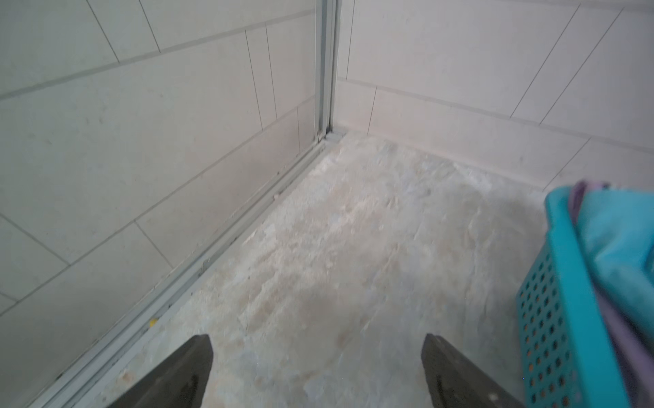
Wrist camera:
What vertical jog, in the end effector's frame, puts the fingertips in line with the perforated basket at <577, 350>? down by 1.0 in
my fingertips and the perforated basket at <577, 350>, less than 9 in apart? yes
